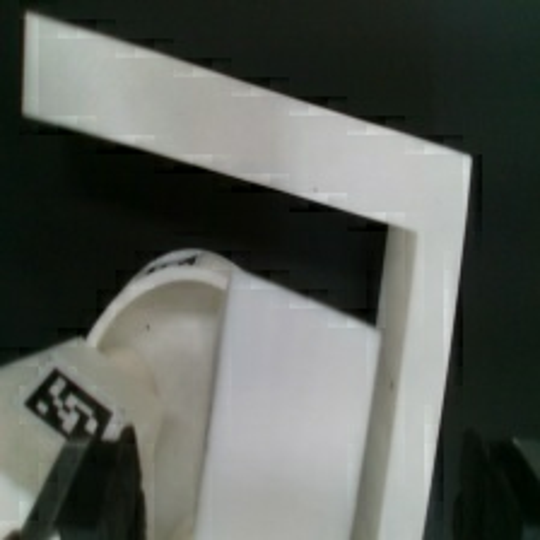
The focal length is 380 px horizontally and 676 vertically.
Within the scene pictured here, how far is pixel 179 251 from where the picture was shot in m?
0.174

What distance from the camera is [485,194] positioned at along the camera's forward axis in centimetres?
18.9

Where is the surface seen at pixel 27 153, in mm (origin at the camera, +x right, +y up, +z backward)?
(-107, 27, -165)

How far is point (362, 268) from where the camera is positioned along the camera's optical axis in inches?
7.33

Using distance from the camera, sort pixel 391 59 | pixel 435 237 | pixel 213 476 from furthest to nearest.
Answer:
pixel 391 59 > pixel 435 237 > pixel 213 476

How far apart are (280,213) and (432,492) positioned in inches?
4.60

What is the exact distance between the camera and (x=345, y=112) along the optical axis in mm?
179

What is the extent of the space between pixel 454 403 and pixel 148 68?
6.75 inches

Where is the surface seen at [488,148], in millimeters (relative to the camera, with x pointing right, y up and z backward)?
(105, 32, -187)

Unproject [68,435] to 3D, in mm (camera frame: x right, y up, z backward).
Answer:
(-57, -27, -107)

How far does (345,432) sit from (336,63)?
0.114 m

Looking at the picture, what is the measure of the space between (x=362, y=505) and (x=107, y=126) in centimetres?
14.5

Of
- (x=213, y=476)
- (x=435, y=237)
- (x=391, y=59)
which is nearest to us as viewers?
(x=213, y=476)

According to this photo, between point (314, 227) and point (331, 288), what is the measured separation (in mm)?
19

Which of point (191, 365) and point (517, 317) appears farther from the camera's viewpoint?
point (517, 317)

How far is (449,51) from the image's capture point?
181 millimetres

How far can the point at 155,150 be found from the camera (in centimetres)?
14.2

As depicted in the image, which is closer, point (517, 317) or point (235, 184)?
point (235, 184)

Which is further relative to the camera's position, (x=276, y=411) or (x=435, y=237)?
(x=435, y=237)

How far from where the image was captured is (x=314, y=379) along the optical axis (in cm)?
8.9

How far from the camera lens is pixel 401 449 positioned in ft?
0.540

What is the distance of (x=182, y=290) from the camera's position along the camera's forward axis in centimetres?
16.6

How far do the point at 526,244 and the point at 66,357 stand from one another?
0.210m
